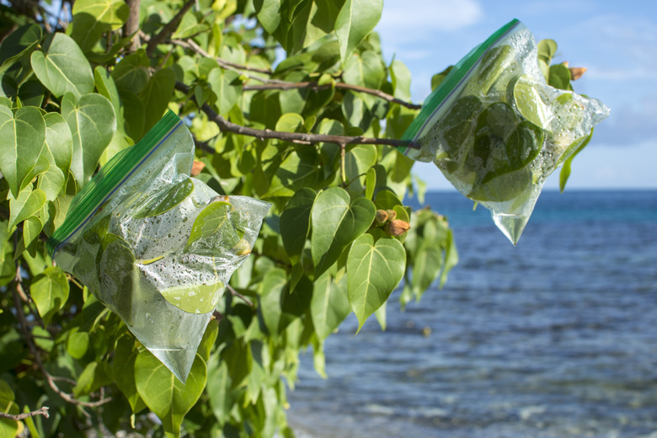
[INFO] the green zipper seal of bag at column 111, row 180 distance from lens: 75.7 cm
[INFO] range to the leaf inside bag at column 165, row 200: 72.9 cm
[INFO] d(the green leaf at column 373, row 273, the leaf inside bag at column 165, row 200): 22.7 cm
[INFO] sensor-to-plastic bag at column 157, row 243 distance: 71.6 cm
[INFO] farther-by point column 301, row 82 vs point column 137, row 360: 28.9 cm
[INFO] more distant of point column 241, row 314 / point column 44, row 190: point column 241, row 314
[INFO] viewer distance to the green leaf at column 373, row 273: 83.3 cm
